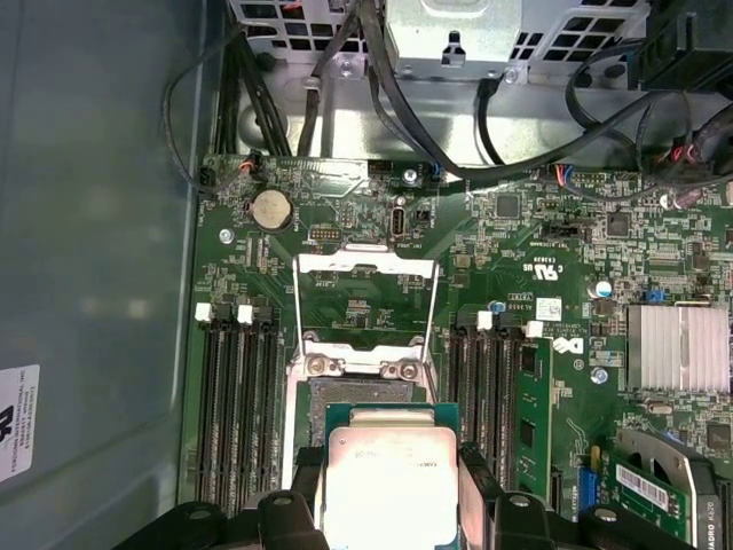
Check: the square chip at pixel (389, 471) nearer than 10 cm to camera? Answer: no
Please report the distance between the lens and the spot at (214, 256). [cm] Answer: Approximately 24 cm.
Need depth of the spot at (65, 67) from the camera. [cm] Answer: Close to 13 cm.
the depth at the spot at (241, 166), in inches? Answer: Maybe 9 in.
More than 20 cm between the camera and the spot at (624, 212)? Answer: yes
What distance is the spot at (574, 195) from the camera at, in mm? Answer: Around 238 mm.
